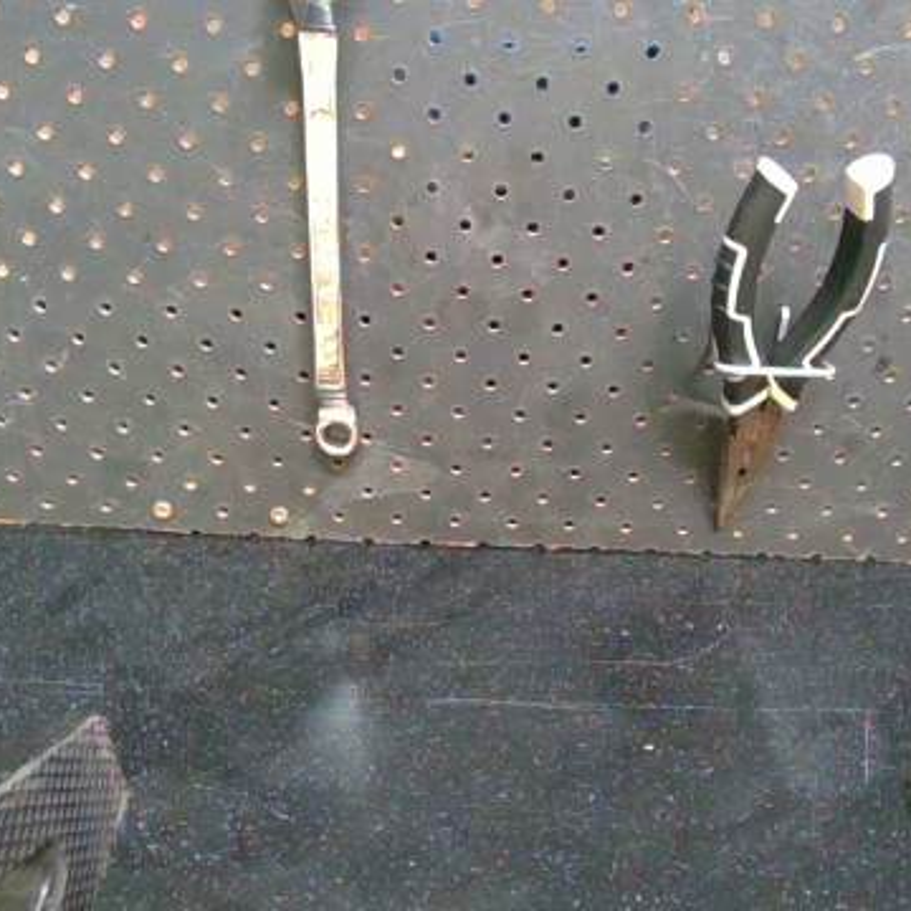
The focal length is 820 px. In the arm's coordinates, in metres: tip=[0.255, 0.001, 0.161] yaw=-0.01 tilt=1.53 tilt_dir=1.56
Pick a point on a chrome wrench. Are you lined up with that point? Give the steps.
Chrome wrench: pixel (322, 77)
Spot straight below the gripper: below the image
Error right in the image ≈ -0.083 m
Error up in the image ≈ 0.250 m
Image right, in the arm's axes = (cos(yaw), sin(yaw)) = (cos(-0.01), sin(-0.01)) = (1.000, -0.010)
Image up, in the arm's axes = (-sin(yaw), cos(yaw)) = (0.010, 1.000)
Move = error right × image right + error up × image up = -0.083 × (1.000, -0.010) + 0.250 × (0.010, 1.000) = (-0.081, 0.251) m
Goal = tip + move = (0.255, 0.001) + (-0.081, 0.251) = (0.174, 0.252) m
Distance to move = √((-0.081)² + 0.251²) = 0.264 m
Lined up (within 0.02 m)? 0.264 ≥ 0.02, so no
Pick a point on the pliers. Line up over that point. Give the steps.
Pliers: pixel (768, 380)
Spot straight below the gripper: below the image
Error right in the image ≈ 0.094 m
Error up in the image ≈ 0.229 m
Image right, in the arm's axes = (cos(yaw), sin(yaw)) = (cos(-0.01), sin(-0.01)) = (1.000, -0.010)
Image up, in the arm's axes = (-sin(yaw), cos(yaw)) = (0.010, 1.000)
Move = error right × image right + error up × image up = 0.094 × (1.000, -0.010) + 0.229 × (0.010, 1.000) = (0.096, 0.228) m
Goal = tip + move = (0.255, 0.001) + (0.096, 0.228) = (0.351, 0.229) m
Distance to move = √(0.096² + 0.228²) = 0.247 m
Lined up already (within 0.02 m)? 0.247 ≥ 0.02, so no
